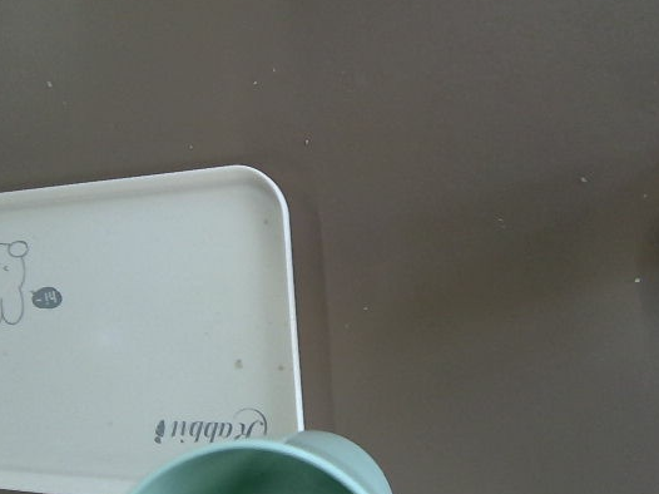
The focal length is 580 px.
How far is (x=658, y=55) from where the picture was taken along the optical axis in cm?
30.4

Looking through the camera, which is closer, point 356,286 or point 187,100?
point 356,286

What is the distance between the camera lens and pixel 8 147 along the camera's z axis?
46.2 cm

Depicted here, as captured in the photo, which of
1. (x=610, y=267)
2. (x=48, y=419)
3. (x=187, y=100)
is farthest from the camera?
(x=48, y=419)

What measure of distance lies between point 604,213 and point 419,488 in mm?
198

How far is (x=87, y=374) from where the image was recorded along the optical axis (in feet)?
1.439

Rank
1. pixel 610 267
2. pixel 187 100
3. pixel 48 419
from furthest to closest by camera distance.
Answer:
pixel 48 419, pixel 187 100, pixel 610 267

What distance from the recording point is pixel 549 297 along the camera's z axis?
32.8 cm

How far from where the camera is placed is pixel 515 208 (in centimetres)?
33.3

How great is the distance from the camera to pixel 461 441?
13.71 inches

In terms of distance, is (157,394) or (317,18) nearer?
(317,18)

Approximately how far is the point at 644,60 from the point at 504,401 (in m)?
0.207

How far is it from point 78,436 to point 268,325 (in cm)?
18.2

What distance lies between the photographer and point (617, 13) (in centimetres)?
31.1

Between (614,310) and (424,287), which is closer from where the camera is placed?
(614,310)

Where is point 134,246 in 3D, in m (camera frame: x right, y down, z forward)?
(-0.138, 0.000, 0.419)

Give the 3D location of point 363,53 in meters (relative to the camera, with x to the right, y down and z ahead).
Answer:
(0.022, -0.121, 0.362)

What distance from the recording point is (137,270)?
1.378 feet

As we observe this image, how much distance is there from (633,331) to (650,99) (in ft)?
0.415

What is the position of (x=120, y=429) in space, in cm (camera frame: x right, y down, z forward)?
(-15.1, 13.3, 42.7)

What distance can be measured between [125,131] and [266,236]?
136 millimetres

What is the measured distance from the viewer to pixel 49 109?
44.8 centimetres

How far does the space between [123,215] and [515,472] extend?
1.023ft
